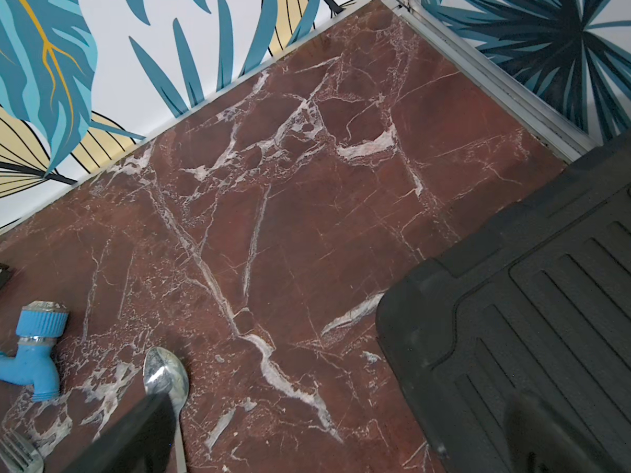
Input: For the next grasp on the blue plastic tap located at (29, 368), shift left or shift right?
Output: left
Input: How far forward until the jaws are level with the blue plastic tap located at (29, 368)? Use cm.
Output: 16.6
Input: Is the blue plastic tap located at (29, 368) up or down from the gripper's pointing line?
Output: down
